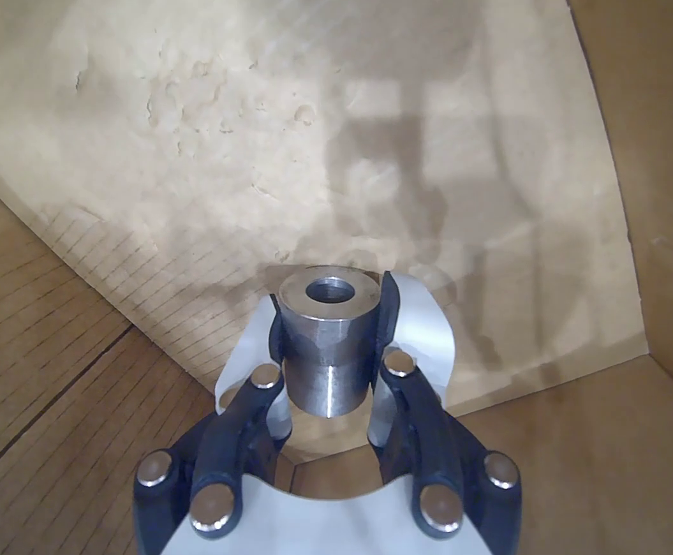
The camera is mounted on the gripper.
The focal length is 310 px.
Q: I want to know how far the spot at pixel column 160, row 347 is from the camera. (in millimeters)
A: 167 millimetres
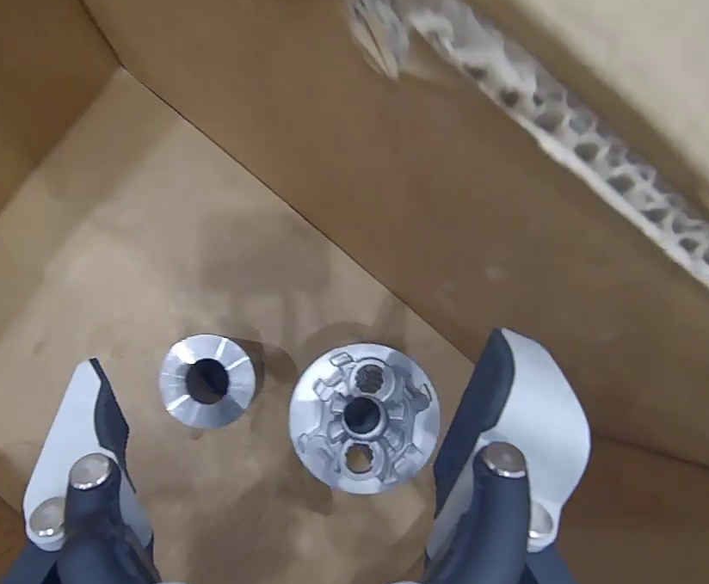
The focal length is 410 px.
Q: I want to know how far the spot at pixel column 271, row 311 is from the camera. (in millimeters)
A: 214 millimetres
